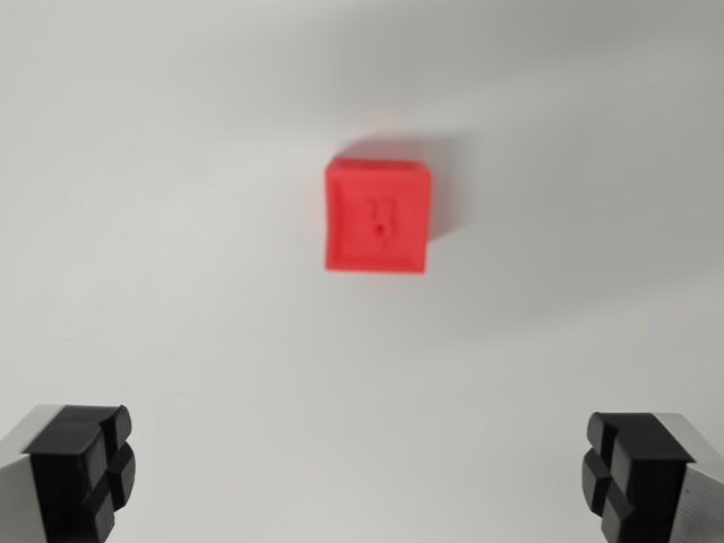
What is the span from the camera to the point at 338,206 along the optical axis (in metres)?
0.293

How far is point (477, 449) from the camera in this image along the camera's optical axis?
38.9 centimetres

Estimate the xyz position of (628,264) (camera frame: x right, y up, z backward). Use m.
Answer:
(0.156, 0.006, -0.350)

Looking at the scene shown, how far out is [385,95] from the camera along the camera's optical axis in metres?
0.325

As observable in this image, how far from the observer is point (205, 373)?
1.235 feet

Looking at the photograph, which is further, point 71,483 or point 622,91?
point 622,91

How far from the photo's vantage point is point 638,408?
378 millimetres

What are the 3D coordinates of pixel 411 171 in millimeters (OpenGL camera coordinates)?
(20, 52, -289)

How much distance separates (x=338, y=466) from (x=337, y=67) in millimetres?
259

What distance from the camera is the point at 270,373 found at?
14.79 inches

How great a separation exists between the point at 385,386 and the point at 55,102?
0.260 m

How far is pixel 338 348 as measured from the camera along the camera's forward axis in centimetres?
37.0

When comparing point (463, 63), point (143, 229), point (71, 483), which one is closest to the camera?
point (71, 483)

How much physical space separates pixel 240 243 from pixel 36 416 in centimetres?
25.7

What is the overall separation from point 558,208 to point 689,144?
80 mm

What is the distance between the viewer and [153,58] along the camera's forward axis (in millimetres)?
321

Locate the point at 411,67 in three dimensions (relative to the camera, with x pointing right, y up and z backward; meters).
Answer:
(0.022, 0.115, -0.320)

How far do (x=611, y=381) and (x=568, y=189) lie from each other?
0.131m

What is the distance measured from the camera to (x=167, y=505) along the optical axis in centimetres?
40.7

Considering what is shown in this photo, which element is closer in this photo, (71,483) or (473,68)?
(71,483)

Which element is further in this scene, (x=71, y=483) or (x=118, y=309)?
(x=118, y=309)

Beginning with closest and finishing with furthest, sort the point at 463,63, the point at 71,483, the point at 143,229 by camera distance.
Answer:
1. the point at 71,483
2. the point at 463,63
3. the point at 143,229

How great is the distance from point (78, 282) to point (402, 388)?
0.215 metres
